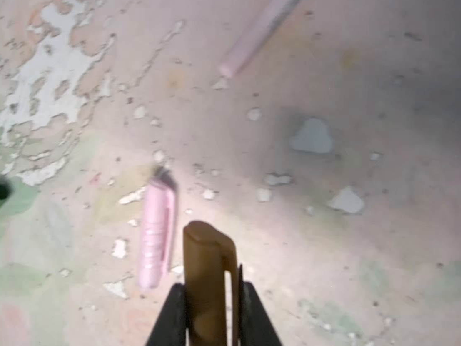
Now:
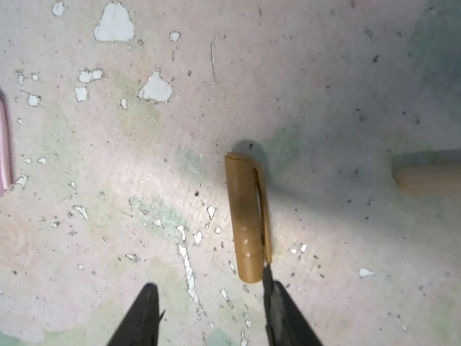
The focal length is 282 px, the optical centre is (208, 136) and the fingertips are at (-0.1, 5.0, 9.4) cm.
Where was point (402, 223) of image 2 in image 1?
out of view
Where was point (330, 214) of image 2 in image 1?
out of view
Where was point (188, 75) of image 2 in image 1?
[382, 193]
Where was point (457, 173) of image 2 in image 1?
out of view
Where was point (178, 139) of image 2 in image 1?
[363, 249]
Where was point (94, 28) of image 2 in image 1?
[290, 137]
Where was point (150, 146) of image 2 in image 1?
[332, 253]
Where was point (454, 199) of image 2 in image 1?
out of view
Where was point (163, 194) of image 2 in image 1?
[337, 300]
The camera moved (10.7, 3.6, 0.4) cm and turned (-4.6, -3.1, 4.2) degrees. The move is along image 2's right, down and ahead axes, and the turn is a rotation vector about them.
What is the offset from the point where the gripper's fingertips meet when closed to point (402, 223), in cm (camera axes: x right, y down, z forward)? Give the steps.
In image 1: out of view, so can't triangulate
Depth by eye ≈ 12.5 cm
Right of the camera ≈ 8.6 cm
Down from the camera ≈ 3.6 cm
Offset = (right, down, depth) − fingertips = (8.6, 3.6, 12.5) − (-0.1, 5.0, 9.4) = (8.7, -1.4, 3.1) cm
Between the fingers? no
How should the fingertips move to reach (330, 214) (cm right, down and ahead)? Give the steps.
In image 1: out of view, so can't triangulate
Depth by eye ≈ 13.1 cm
Right of the camera ≈ 5.6 cm
Down from the camera ≈ 3.4 cm
Offset = (right, down, depth) − fingertips = (5.6, 3.4, 13.1) − (-0.1, 5.0, 9.4) = (5.7, -1.6, 3.7) cm
Between the fingers? no
